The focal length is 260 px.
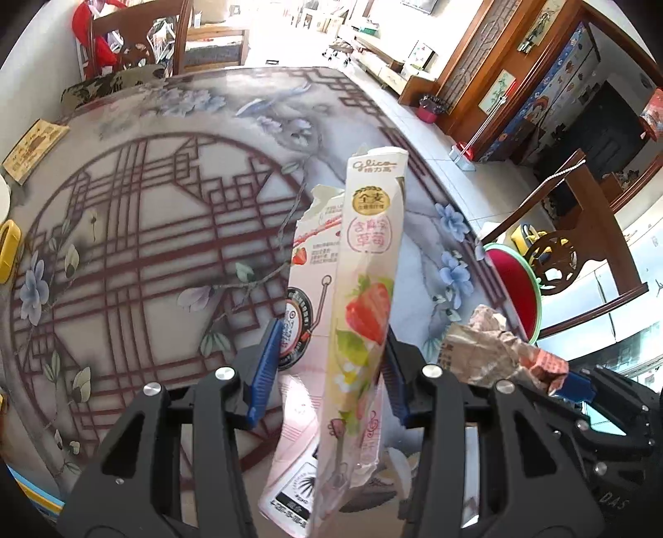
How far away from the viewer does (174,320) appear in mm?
190

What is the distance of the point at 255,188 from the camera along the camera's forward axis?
0.276m

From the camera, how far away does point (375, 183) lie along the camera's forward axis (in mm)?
90

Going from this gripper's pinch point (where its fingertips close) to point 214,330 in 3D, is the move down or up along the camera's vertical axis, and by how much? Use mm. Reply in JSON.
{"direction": "down", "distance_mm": 26}

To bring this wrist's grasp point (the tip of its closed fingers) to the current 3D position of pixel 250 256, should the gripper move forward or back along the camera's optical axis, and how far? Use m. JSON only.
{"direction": "forward", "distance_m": 0.107}

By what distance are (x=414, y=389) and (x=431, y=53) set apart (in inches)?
121.88

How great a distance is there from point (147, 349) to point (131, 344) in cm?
1.8

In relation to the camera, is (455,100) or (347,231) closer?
(347,231)

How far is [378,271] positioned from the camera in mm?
80

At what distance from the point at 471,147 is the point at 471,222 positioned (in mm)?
789

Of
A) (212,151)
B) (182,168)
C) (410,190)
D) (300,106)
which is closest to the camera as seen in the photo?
(182,168)

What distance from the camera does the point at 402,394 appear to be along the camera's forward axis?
0.071 metres

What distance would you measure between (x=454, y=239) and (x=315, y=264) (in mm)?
279

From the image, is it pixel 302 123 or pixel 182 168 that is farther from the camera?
pixel 302 123

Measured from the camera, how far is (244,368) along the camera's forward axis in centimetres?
8.1

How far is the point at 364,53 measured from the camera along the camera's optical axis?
2305 millimetres

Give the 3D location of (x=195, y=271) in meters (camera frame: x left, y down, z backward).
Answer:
(0.125, 0.011, -0.215)

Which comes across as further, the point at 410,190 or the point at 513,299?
the point at 513,299

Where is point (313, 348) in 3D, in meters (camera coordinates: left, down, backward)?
(0.007, 0.037, -0.101)

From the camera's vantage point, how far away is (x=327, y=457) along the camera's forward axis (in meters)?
0.074

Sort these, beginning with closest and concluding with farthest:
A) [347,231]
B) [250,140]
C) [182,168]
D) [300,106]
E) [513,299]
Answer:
[347,231]
[182,168]
[250,140]
[300,106]
[513,299]

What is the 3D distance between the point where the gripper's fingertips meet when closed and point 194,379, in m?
0.136

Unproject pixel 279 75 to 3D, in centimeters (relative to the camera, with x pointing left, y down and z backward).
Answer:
(10.7, -39.1, -43.1)

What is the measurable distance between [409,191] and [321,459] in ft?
1.118

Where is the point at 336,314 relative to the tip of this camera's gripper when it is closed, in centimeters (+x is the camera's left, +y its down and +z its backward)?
(-0.2, -1.7, 5.1)

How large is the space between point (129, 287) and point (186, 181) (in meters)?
0.140

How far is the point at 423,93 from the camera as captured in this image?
6.879ft
